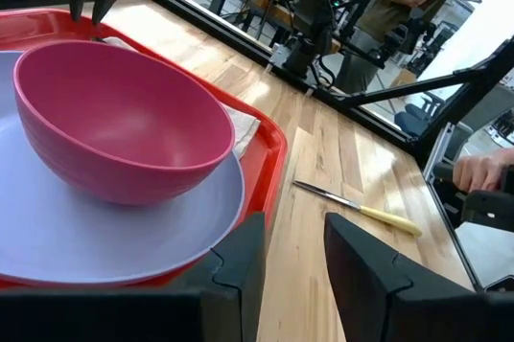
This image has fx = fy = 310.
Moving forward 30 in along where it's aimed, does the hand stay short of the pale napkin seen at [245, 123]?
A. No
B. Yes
A
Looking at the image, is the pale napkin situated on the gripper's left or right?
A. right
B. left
B
